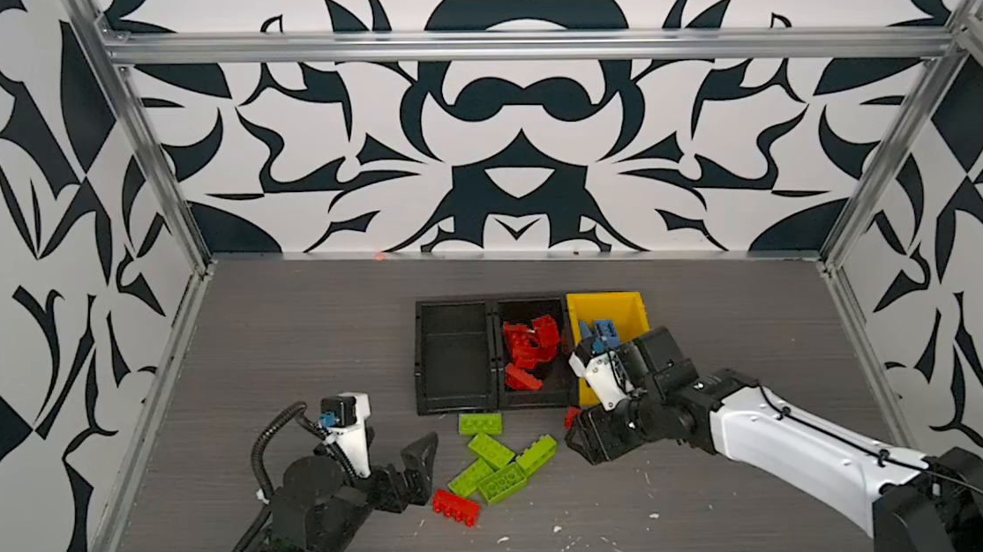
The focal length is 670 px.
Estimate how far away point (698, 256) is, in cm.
128.9
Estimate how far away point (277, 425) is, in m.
0.583
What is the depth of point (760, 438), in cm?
59.8
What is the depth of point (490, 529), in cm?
91.5
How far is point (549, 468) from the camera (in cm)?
99.3
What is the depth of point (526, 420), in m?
1.015
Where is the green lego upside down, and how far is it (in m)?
(499, 486), 0.929 m
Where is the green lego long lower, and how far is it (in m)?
(471, 478), 0.953 m
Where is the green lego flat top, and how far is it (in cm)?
(469, 425), 101.4 cm
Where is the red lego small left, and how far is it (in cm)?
(465, 512), 91.4 cm
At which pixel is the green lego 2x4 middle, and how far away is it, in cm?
(499, 455), 96.6 cm
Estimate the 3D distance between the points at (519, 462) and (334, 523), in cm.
34.8
